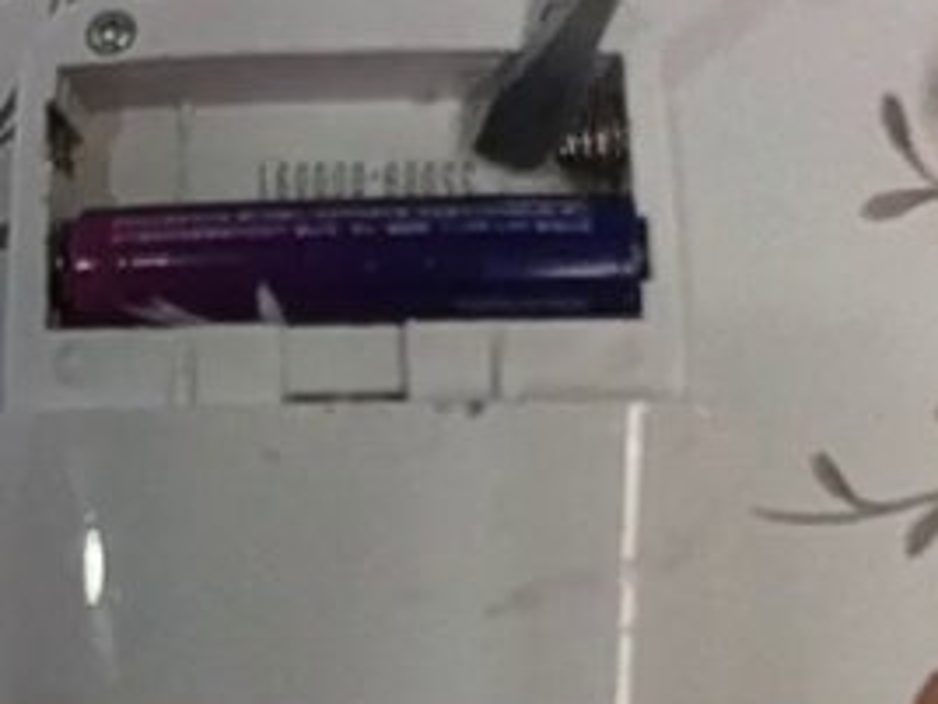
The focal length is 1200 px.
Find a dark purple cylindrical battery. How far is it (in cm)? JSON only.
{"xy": [516, 257], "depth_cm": 8.6}
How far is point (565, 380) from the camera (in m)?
0.086
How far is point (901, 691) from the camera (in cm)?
9.7
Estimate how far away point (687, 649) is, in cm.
8.2
